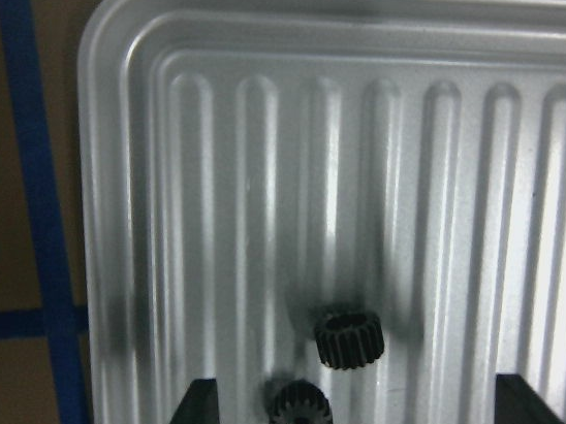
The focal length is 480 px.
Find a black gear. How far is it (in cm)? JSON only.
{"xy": [346, 338], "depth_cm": 15.4}
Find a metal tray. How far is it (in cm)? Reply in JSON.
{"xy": [564, 174], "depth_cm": 17.0}
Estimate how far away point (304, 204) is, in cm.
16.4
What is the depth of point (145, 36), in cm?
15.1
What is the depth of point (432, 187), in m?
0.167
